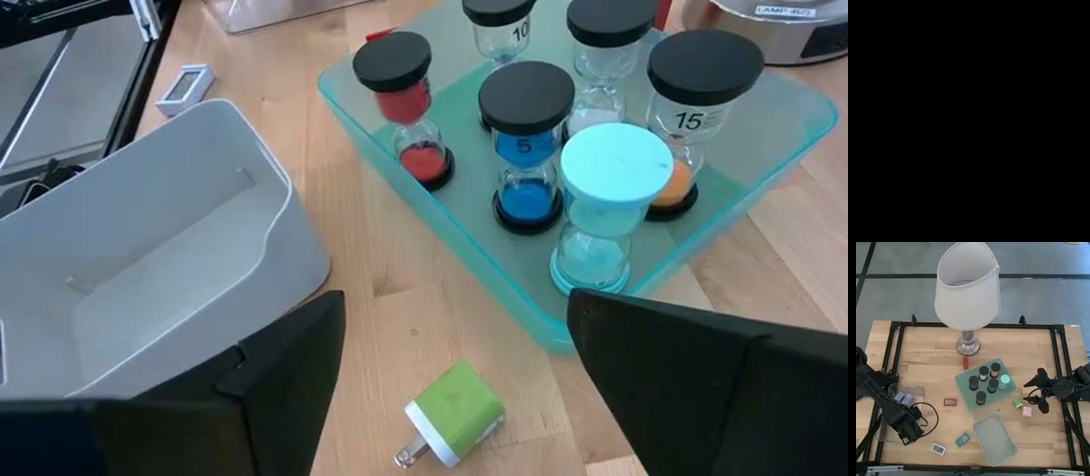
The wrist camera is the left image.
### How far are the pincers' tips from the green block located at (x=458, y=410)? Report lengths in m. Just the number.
0.112

